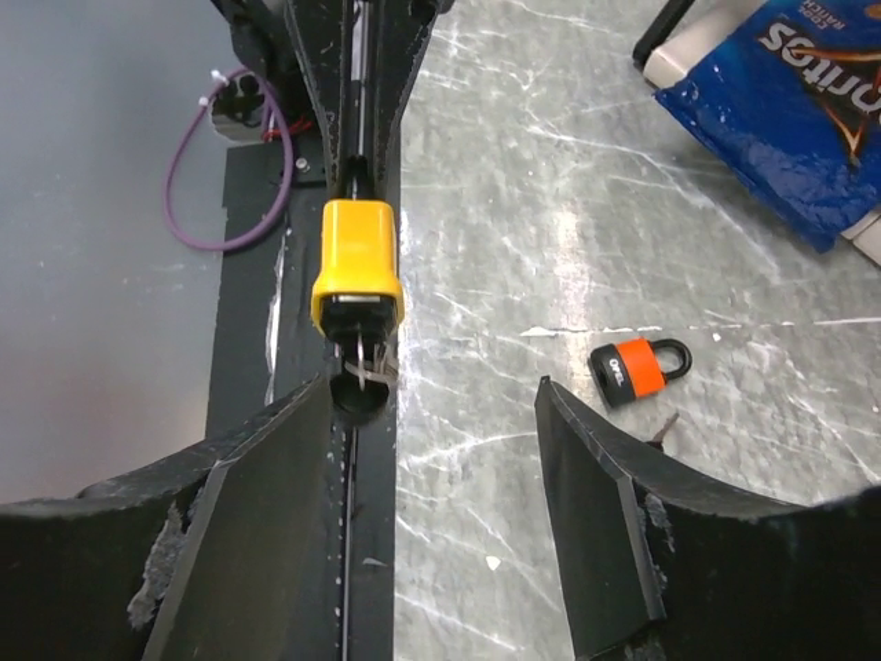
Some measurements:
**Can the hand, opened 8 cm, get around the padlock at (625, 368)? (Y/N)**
Y

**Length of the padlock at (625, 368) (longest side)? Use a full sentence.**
The estimated length of the padlock at (625, 368) is 7.7 cm.

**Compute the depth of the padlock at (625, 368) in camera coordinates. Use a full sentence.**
The estimated depth of the padlock at (625, 368) from the camera is 40.1 cm.

